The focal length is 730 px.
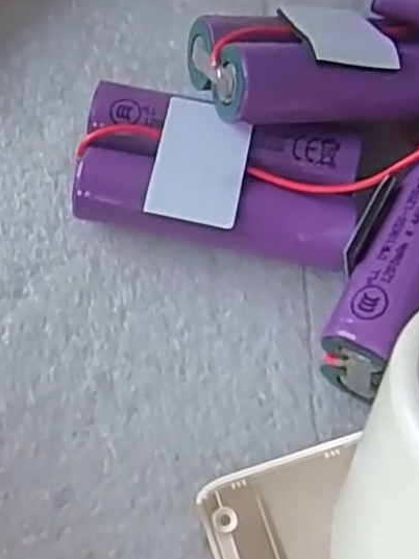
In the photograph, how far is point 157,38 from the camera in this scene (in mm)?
196

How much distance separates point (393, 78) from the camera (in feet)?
0.545

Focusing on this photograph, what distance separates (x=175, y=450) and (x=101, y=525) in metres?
0.022

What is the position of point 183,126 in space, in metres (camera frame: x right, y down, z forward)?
(-0.006, -0.036, 0.169)

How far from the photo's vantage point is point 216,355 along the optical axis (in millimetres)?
175

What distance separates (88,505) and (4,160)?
0.086 m

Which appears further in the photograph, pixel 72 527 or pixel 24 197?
pixel 24 197

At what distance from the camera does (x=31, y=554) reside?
0.521 ft

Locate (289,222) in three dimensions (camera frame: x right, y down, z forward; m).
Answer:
(0.018, -0.014, 0.172)

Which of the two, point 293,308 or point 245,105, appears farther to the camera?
point 293,308

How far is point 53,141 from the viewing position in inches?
7.37

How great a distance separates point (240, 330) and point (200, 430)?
25 mm

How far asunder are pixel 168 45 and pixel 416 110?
6.8 centimetres

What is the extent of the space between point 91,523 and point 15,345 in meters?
0.042

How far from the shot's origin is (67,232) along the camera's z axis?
180 millimetres

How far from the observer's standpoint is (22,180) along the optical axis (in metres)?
0.183

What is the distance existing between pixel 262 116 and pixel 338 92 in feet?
0.059

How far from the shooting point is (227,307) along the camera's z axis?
179mm

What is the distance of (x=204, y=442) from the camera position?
0.556ft

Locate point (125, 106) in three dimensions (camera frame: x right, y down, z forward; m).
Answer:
(-0.020, -0.041, 0.171)
